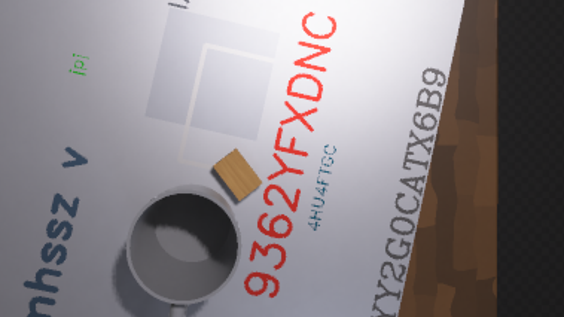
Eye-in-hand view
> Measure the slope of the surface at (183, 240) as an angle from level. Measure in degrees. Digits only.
0
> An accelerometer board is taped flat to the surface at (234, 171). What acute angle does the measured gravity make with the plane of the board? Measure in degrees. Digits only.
90
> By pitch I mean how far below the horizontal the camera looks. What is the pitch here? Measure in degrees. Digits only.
84
